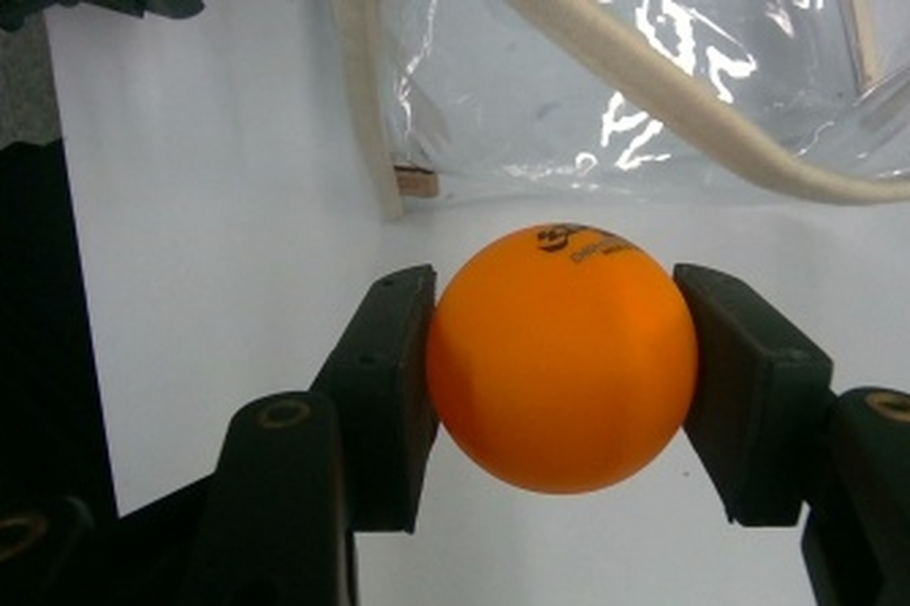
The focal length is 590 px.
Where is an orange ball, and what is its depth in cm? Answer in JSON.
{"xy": [563, 343], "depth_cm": 8.6}
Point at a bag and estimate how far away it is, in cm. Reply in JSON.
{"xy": [824, 101], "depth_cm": 28.9}
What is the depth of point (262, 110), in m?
0.301
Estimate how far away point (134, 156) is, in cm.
30.4
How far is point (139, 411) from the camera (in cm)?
30.5
